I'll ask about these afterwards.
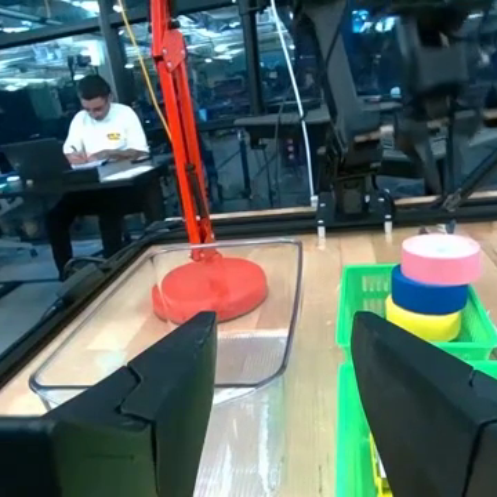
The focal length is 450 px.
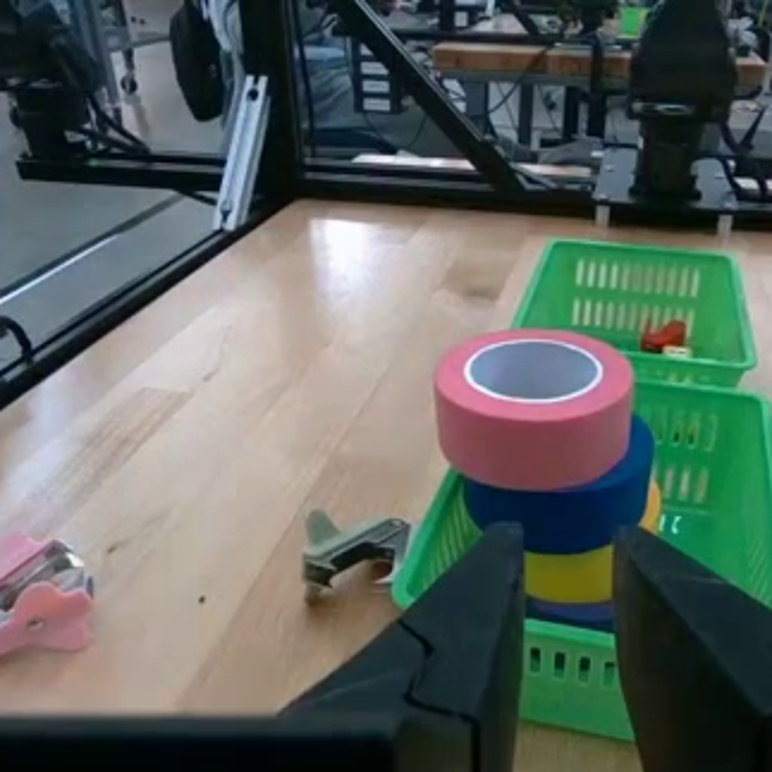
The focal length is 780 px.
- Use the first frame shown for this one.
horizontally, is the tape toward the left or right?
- Right.
